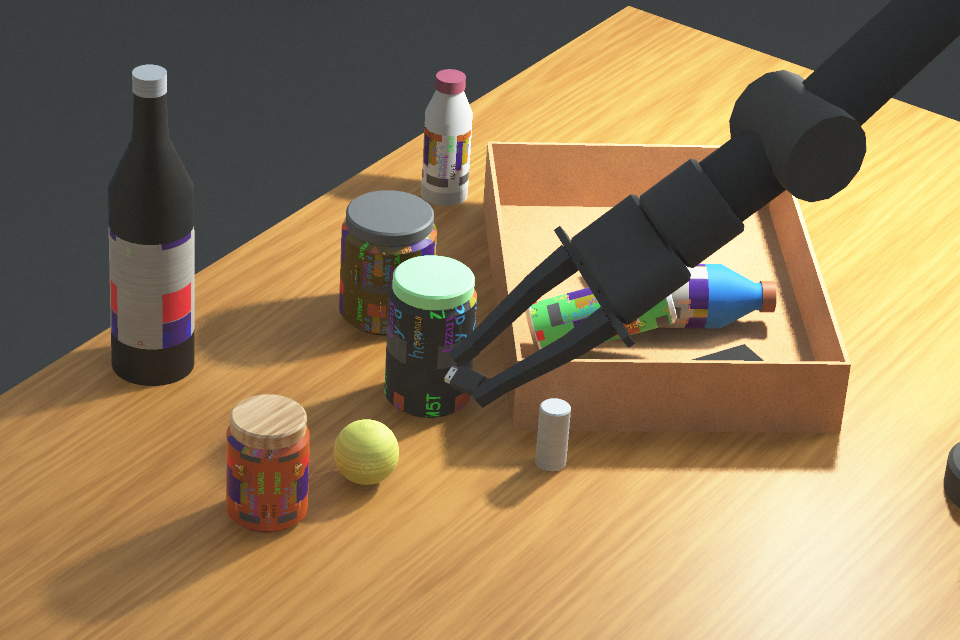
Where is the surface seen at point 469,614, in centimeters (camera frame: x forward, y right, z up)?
(220.7, -0.9, -24.1)

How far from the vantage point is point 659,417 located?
2434 mm

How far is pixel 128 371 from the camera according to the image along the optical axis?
8.059 feet

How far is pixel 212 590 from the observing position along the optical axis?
2.215 m

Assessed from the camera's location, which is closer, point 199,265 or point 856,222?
point 856,222

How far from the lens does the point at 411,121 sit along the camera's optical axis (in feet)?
14.146

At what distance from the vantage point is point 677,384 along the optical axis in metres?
2.416

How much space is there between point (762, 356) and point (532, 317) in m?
0.228

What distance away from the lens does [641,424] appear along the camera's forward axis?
2437 millimetres

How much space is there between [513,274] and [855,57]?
2.415 ft

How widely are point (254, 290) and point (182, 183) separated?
254 millimetres

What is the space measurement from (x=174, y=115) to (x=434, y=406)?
1952mm

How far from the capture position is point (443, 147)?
2.725m

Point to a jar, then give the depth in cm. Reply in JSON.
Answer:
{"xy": [267, 463], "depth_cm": 223.9}

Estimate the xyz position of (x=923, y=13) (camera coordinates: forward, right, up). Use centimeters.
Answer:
(198.0, 32.5, 22.5)

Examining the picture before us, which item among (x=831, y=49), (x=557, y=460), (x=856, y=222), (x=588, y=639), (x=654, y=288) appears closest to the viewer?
(x=654, y=288)

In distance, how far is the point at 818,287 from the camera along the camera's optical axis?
99.96 inches

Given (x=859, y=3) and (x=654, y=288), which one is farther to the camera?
(x=859, y=3)
